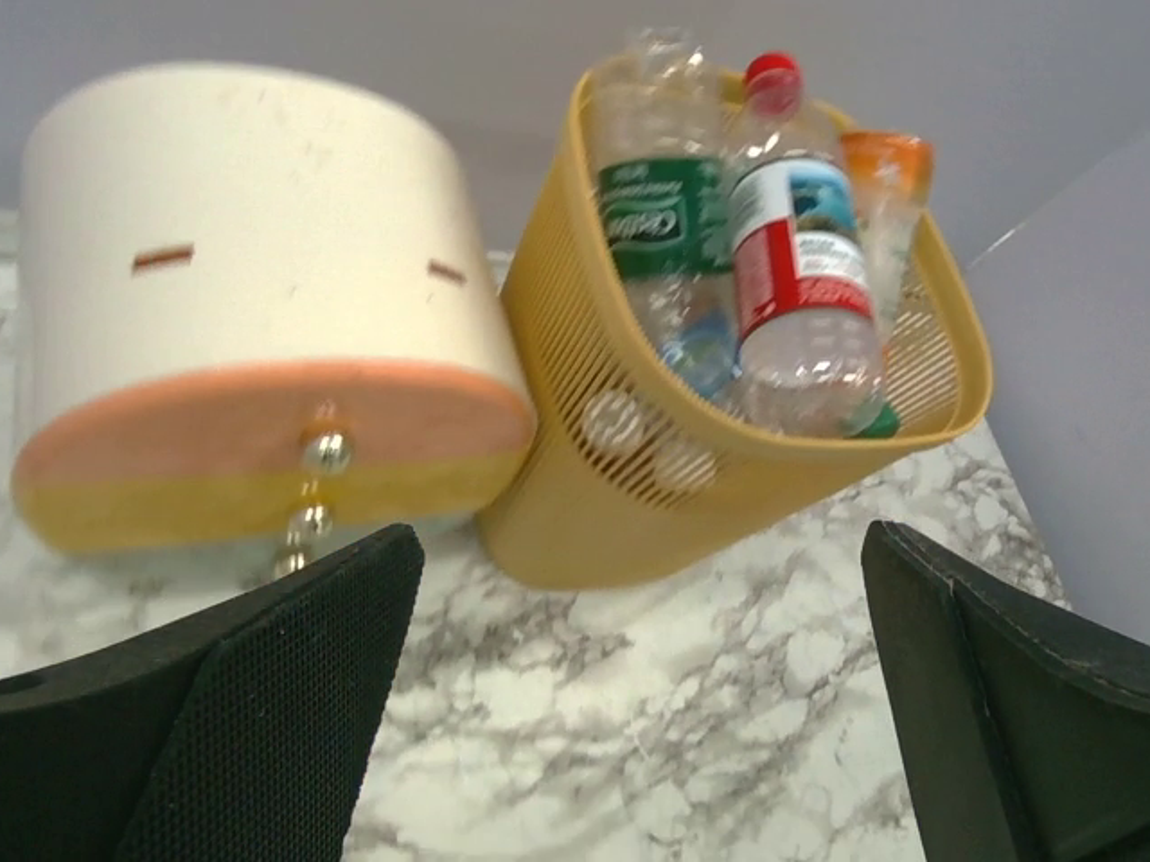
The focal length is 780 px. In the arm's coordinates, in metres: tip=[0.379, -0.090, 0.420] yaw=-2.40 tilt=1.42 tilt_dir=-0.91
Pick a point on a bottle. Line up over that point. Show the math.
Bottle: pixel (811, 345)
Spot straight below the gripper: (328, 779)
Offset right in the image ~ 0.120 m
Offset up in the image ~ 0.143 m
Image right, in the arm's axes = (cos(yaw), sin(yaw)) = (cos(-2.40), sin(-2.40)) = (-0.737, -0.675)
Image up, in the arm's axes = (-sin(yaw), cos(yaw)) = (0.675, -0.737)
Move = offset right * image right + offset up * image up = 0.120 * (-0.737, -0.675) + 0.143 * (0.675, -0.737) = (0.008, -0.186) m
New position = tip + move = (0.379, -0.090) + (0.008, -0.186) = (0.387, -0.276) m
Length of the move = sqrt(0.008**2 + (-0.186)**2) = 0.186 m
Already lined up (within 0.02 m)? 0.186 >= 0.02, so no
